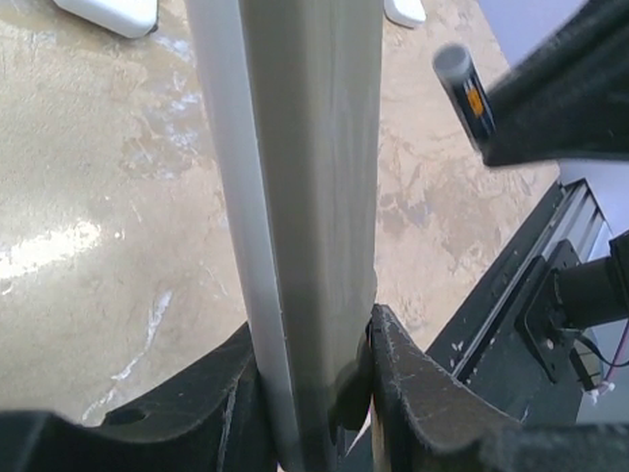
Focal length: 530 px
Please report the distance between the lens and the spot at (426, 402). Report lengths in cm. 8
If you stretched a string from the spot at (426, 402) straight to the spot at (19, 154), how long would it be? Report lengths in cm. 20
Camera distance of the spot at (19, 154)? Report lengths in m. 0.22
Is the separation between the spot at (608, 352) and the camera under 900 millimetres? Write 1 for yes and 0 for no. 1
